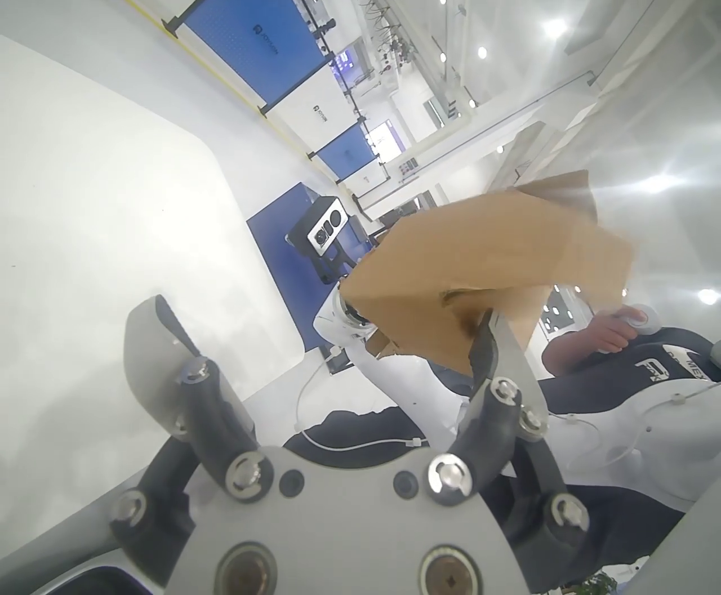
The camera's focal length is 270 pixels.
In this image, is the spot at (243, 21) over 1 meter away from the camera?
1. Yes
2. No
1
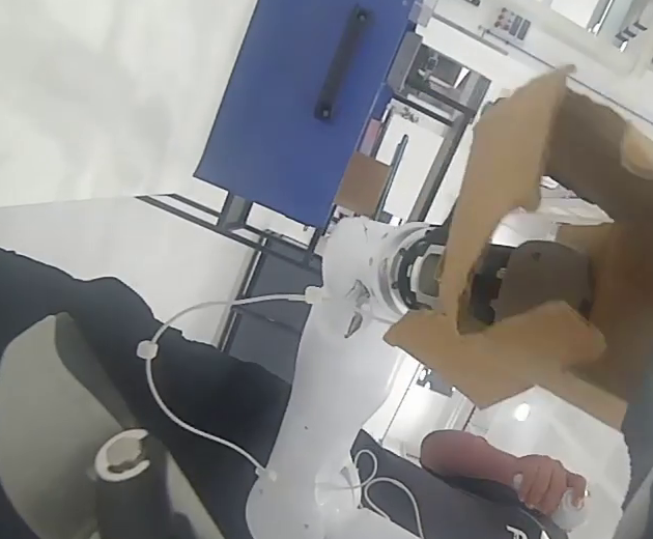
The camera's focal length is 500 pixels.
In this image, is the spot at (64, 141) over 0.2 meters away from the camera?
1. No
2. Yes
2
